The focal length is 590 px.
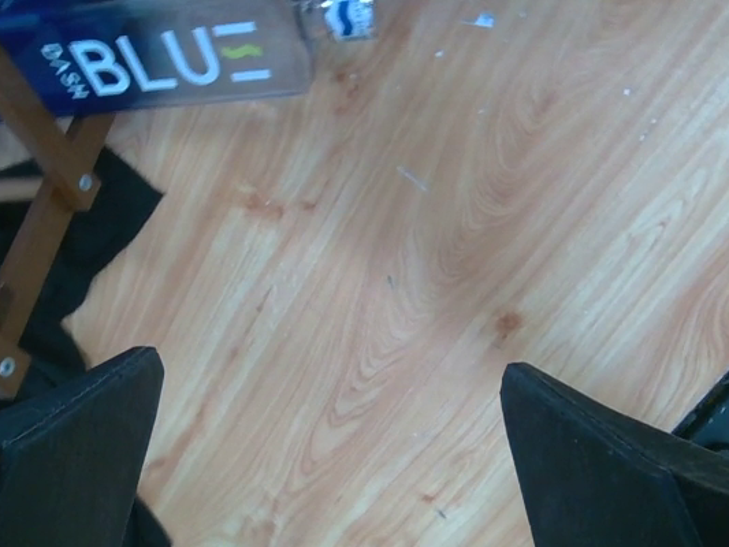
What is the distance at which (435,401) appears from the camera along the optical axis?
37.9cm

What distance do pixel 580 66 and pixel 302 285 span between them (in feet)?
0.67

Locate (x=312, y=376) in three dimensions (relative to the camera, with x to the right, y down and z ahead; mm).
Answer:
(-35, 69, 392)

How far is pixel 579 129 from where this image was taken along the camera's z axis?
33.5cm

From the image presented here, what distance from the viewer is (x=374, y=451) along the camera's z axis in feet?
1.29

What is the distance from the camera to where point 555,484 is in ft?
0.37

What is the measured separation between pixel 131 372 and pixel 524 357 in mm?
282

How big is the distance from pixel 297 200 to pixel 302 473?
189mm

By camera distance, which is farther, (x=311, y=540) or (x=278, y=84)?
(x=311, y=540)

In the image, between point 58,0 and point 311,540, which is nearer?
point 58,0

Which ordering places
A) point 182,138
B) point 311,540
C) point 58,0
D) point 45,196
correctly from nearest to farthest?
point 58,0, point 45,196, point 182,138, point 311,540

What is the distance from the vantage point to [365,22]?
0.27m

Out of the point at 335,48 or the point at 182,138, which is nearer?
the point at 335,48

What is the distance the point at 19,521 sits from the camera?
0.262 ft

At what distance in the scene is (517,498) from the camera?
15.04 inches

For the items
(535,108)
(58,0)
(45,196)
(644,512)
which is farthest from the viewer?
(535,108)

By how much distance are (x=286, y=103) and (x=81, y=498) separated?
11.73 inches

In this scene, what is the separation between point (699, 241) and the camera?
1.098ft

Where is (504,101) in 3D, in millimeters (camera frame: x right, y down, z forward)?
(78, -96, 339)

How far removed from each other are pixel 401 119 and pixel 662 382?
21.7cm

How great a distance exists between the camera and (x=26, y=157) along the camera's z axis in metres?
0.40

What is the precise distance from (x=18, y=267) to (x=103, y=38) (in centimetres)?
11.2

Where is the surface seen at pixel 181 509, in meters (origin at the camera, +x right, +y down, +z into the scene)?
(-0.138, 0.177, 0.430)
